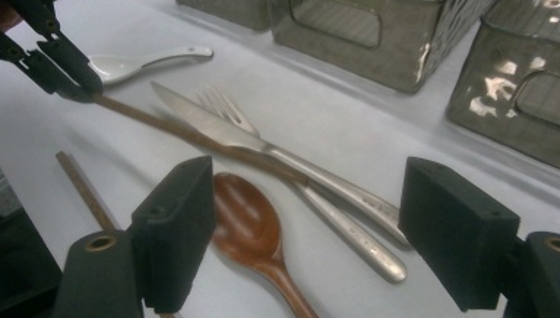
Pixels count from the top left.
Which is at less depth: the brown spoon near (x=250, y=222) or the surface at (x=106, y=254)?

I'd say the surface at (x=106, y=254).

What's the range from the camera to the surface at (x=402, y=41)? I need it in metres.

It's 0.216 metres away.

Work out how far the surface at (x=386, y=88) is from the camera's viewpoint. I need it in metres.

Roughly 0.258 metres from the viewpoint.

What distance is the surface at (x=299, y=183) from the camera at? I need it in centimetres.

21.1 centimetres, roughly.

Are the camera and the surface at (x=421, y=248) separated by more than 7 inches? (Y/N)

N.

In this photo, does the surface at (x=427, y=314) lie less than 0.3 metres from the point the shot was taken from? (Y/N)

Y.

